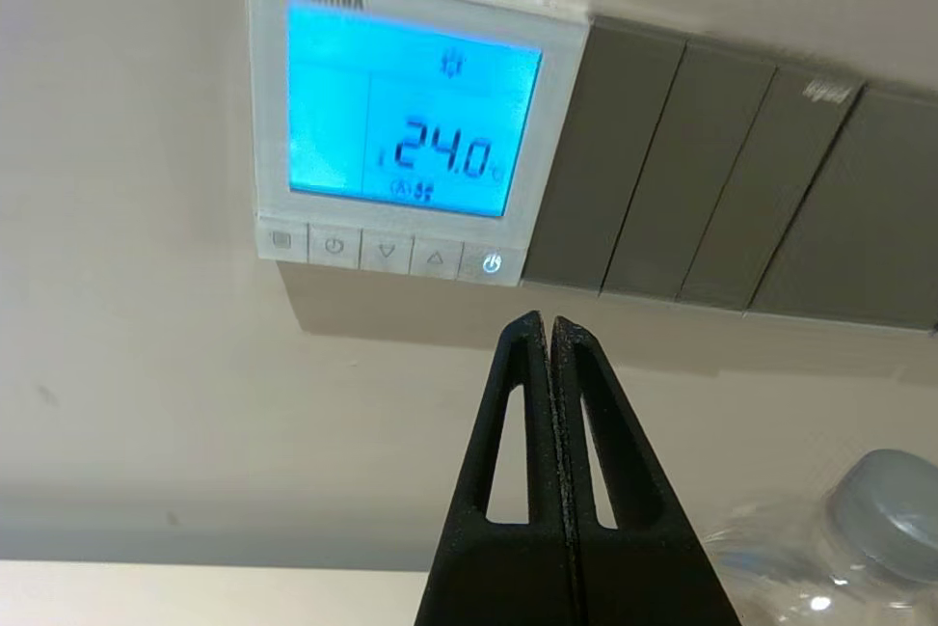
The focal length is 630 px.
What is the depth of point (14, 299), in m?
0.221
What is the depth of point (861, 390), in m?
0.289
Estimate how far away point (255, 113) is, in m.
0.168
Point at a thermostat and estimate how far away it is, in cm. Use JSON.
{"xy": [412, 90], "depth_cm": 16.9}
